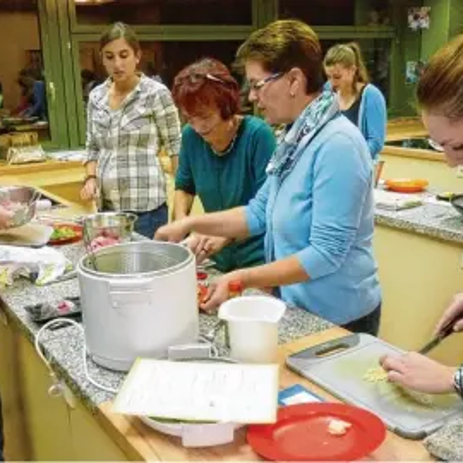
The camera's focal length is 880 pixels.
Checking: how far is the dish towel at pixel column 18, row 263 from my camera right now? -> 245.1 centimeters.
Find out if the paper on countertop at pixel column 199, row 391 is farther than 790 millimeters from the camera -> Yes.
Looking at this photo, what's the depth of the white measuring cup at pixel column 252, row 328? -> 171.3 centimeters.
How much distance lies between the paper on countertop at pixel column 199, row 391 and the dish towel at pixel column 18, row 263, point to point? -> 102.5 centimeters.
